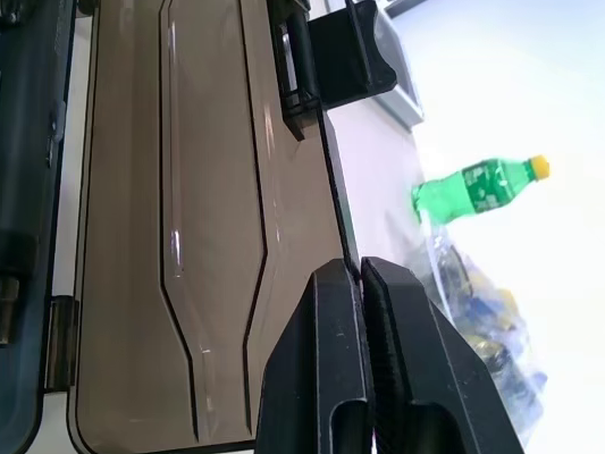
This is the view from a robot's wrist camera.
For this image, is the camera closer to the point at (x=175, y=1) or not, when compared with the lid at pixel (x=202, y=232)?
no
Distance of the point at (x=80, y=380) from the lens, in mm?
137 mm
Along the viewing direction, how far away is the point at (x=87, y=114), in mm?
180 mm
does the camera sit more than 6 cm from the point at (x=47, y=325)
yes
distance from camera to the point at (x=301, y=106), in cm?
12.6 cm
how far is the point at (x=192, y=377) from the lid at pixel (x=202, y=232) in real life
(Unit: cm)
4.4 cm
